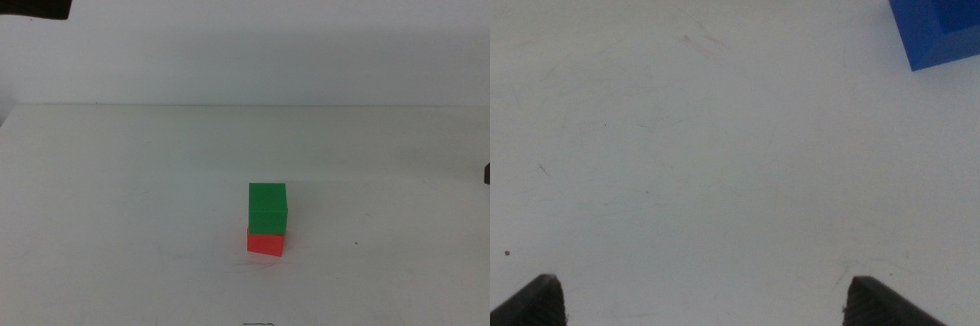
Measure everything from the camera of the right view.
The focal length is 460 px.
### How far left or right should I steer the arm to line up with the blue cube at (x=951, y=32)? Report lengths in centimeters. Number only. Positive means right.
+13.3

### Forward gap along the gripper's pointing direction between gripper tips and the blue cube at (x=951, y=32)? Report lengths in centimeters. Number only.
15.2

### How much up or down, in tool terms, separates the jaws' aim from the blue cube at (x=951, y=32)? Report lengths in centimeters. Number only. Use signs: + is down.
-6.4

